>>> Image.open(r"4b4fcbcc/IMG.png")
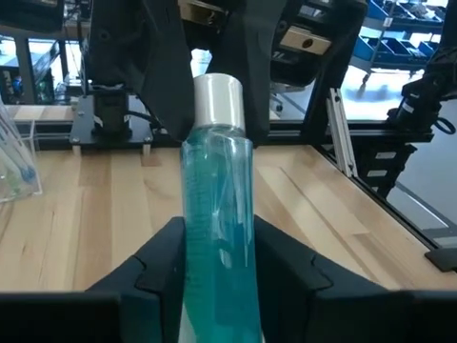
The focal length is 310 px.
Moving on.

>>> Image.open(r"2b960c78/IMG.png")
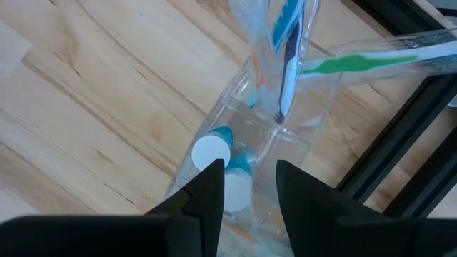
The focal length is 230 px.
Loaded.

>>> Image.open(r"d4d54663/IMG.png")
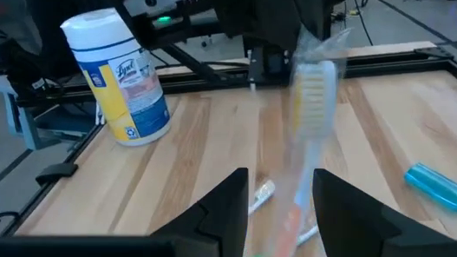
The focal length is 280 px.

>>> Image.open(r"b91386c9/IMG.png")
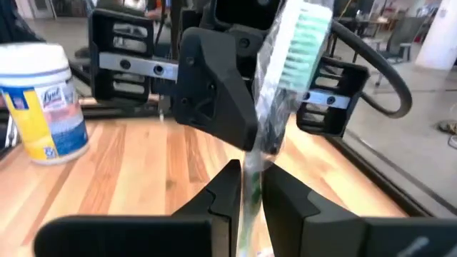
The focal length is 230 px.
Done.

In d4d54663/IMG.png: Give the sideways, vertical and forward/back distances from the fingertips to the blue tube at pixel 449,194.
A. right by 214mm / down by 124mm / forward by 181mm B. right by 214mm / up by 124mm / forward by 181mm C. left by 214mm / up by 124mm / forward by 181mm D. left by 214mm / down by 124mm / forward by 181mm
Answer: A.
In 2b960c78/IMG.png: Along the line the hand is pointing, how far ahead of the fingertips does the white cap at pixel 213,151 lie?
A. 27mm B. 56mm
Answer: A.
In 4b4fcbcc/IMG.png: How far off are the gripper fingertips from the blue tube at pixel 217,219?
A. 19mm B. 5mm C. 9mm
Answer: A.
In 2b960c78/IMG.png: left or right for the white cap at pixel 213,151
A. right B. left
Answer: B.
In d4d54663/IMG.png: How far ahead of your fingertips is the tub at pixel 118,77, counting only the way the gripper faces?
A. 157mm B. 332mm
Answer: B.
